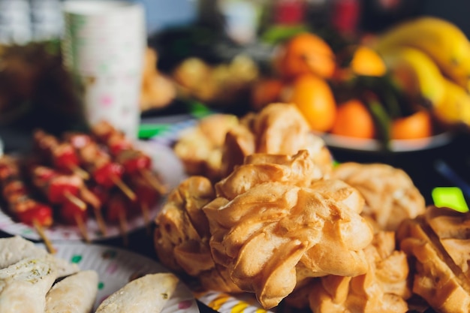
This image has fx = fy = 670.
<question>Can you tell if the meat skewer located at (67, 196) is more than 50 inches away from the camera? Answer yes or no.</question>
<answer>No</answer>
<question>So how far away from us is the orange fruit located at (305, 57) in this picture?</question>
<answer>28.3 inches</answer>
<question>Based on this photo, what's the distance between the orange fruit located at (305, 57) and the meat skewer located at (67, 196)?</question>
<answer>12.4 inches</answer>
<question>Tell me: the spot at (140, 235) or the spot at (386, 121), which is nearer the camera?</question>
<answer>The spot at (140, 235)</answer>
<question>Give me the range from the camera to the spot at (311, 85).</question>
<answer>27.2 inches</answer>
